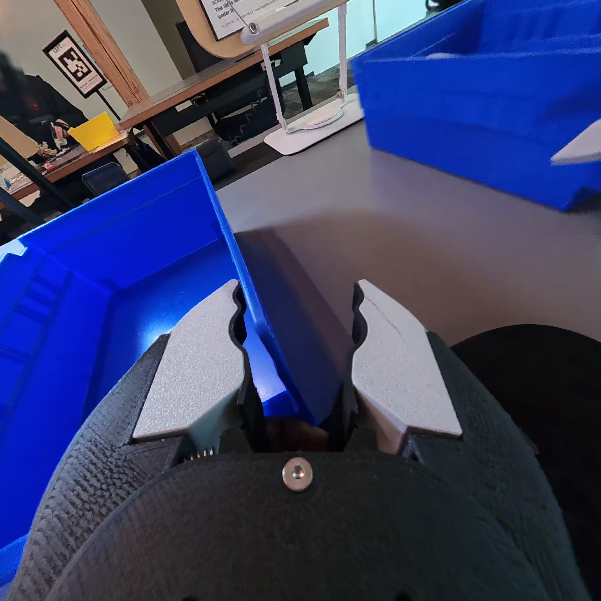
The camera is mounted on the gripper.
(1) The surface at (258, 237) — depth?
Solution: 31.9 centimetres
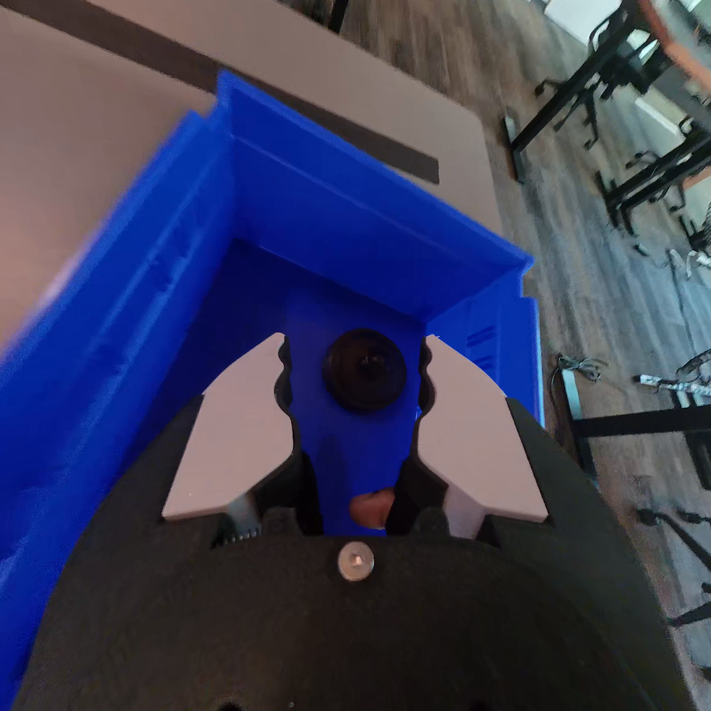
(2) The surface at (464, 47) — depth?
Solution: 217.2 centimetres
